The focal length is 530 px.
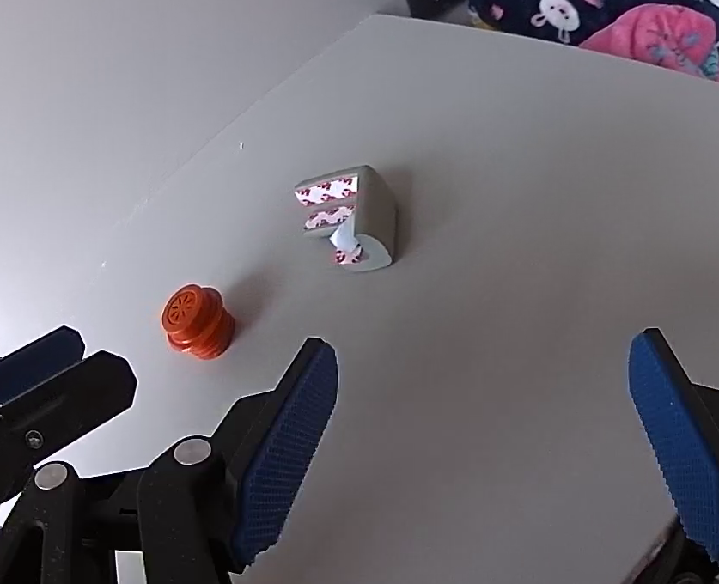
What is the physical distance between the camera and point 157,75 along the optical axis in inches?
17.50

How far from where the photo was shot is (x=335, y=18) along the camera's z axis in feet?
1.675

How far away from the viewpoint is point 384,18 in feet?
1.673

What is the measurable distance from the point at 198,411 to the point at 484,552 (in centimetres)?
18.5

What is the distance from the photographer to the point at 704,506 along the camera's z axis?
0.066m

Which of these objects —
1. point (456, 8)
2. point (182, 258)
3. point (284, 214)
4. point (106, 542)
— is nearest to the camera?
point (106, 542)

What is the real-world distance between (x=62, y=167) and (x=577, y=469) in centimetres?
47.9

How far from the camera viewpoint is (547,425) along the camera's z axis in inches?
8.04

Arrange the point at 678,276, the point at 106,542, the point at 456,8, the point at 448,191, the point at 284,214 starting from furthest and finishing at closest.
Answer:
the point at 456,8
the point at 284,214
the point at 448,191
the point at 678,276
the point at 106,542

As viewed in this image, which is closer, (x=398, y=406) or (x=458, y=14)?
(x=398, y=406)

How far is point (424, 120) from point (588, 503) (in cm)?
27.9

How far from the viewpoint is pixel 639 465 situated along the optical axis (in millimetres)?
176

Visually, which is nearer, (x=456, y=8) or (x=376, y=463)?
(x=376, y=463)

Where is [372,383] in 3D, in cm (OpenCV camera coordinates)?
(0.5, 4.5, 25.7)

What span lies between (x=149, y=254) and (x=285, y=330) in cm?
19.4

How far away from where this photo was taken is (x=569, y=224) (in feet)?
0.833

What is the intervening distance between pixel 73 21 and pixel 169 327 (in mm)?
295

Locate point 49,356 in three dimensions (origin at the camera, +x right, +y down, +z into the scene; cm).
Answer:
(-14.8, 3.5, 21.6)

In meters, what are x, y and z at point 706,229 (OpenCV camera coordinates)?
(0.164, -0.026, 0.212)

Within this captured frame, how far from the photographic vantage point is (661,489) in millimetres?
166

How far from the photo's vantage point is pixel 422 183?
0.323m

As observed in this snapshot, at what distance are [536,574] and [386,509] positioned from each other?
0.070 metres

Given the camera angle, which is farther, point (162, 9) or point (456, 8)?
point (456, 8)
